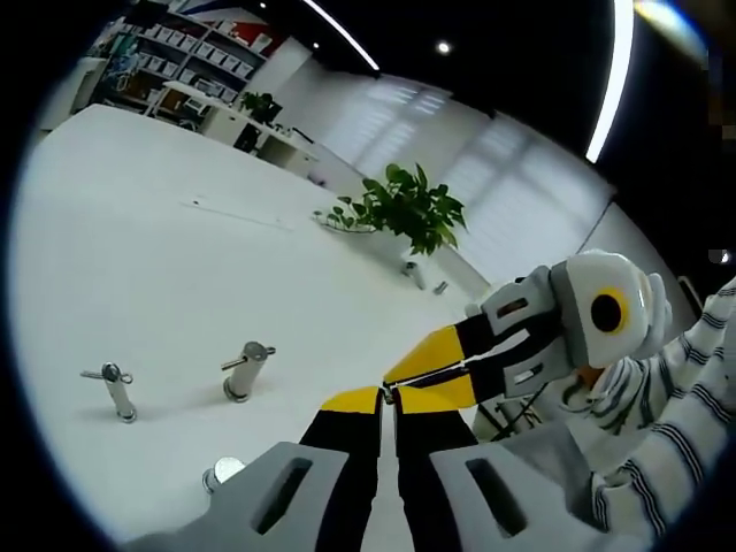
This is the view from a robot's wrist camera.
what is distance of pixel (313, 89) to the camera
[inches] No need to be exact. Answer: 157 inches
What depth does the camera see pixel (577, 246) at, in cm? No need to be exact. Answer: 189 centimeters
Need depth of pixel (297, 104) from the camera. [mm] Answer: 4022 millimeters
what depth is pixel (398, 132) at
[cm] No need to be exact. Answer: 295 centimeters
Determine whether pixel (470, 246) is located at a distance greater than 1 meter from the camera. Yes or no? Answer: yes
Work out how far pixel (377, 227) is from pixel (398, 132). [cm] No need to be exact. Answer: 290 centimeters
